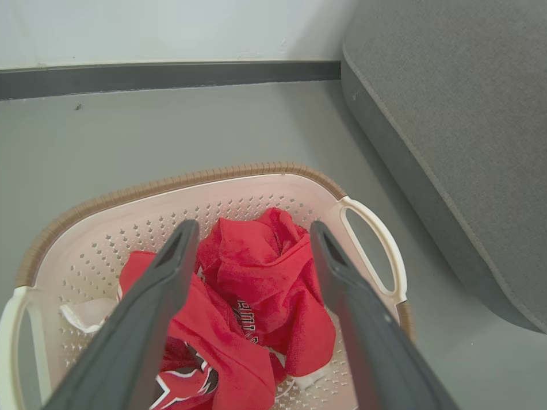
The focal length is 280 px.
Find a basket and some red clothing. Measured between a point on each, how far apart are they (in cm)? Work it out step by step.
Basket: pixel (123, 222), depth ~ 26.1 cm
Red clothing: pixel (253, 253), depth ~ 26.0 cm
Difference across the image ~ 12.7 cm
Depth difference = 26.1 - 26.0 = 0.1 cm
Total distance = sqrt(difference across the image**2 + depth difference**2) = sqrt(12.7**2 + 0.1**2) = 12.7 cm
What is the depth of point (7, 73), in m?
0.384
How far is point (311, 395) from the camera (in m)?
0.265
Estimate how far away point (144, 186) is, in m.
0.245
